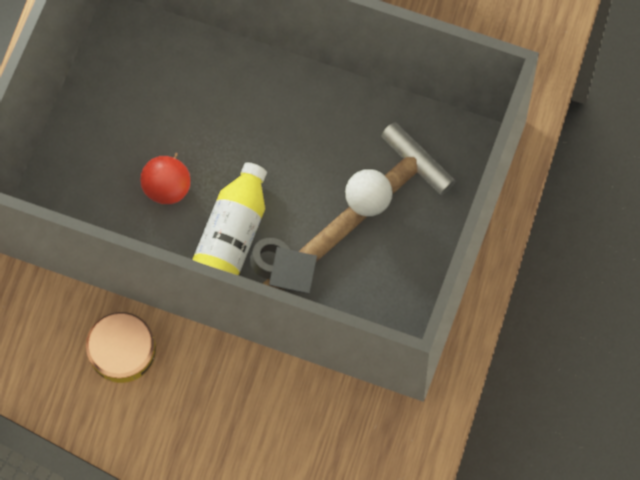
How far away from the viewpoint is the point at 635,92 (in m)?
3.541

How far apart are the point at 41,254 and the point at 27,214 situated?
15.3cm

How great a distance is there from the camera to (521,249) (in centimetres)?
275.9

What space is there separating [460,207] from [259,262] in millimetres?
276

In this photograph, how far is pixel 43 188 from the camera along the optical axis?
2.794m

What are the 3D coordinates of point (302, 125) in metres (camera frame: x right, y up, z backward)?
(-0.023, 0.149, -2.817)

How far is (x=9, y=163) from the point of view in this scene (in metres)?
2.724

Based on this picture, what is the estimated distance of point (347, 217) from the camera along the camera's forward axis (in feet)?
9.013

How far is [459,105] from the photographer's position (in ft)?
9.225

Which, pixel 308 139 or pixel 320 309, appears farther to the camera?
pixel 308 139

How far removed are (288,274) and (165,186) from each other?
0.195 m

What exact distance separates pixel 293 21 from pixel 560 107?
369mm

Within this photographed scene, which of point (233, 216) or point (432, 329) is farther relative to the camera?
point (233, 216)

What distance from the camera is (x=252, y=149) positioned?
2.807m

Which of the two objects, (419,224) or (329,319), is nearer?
(329,319)

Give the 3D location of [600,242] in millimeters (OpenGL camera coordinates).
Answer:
(448, -4, -3458)

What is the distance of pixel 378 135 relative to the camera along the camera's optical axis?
2.810m
